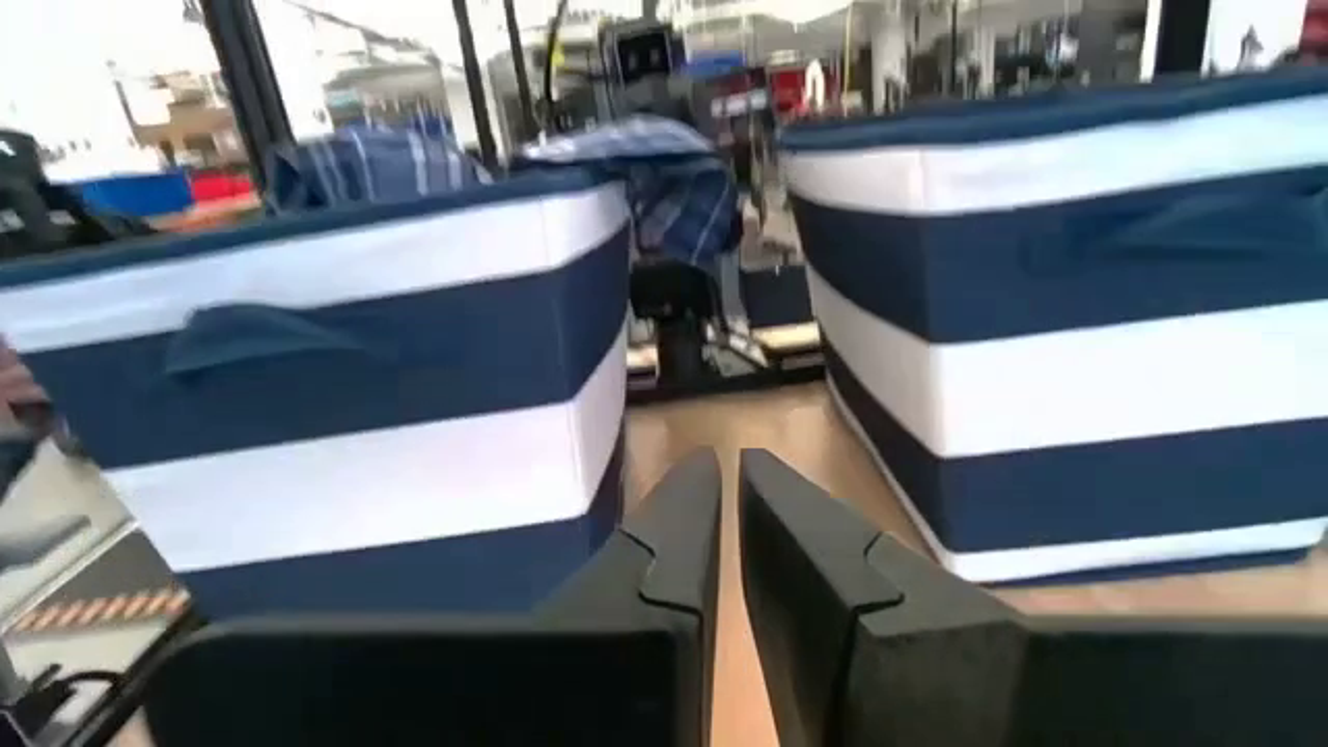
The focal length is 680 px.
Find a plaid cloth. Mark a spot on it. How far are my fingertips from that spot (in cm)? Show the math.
Where the fingertips would meet: pixel (731, 486), depth: about 10.9 cm
Plaid cloth: pixel (370, 164), depth: about 33.4 cm
Ahead = object depth - fingertip depth = 33.4 - 10.9 = 22.5 cm
Right of the fingertips: about -15.7 cm
Down from the fingertips: about -12.1 cm
Total distance = sqrt(ahead^2 + right^2 + down^2) = sqrt(22.5^2 + (-15.7)^2 + (-12.1)^2) = 30.0 cm
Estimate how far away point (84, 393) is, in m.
0.309
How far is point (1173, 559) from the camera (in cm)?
37.0
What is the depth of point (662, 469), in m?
0.569
